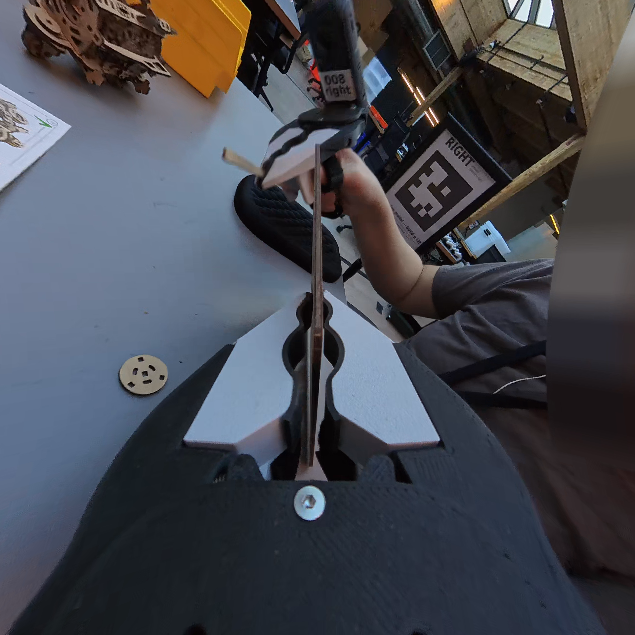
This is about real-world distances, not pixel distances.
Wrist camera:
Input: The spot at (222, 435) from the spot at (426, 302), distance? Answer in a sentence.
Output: The segment joining the spot at (222, 435) and the spot at (426, 302) has a length of 18.7 inches.
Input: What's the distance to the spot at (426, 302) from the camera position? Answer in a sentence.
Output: The distance between the lens and the spot at (426, 302) is 19.1 inches.
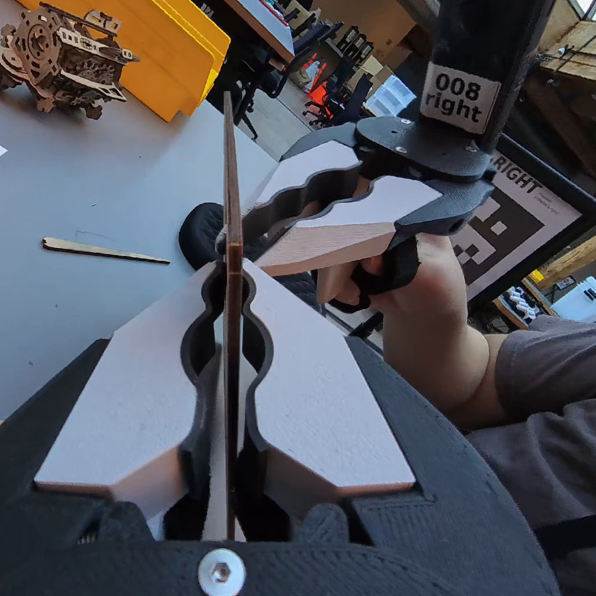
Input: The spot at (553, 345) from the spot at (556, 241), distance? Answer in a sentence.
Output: The segment joining the spot at (553, 345) and the spot at (556, 241) has a length of 15.5 inches.
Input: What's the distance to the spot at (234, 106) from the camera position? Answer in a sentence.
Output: The distance between the lens and the spot at (234, 106) is 84.2 inches.
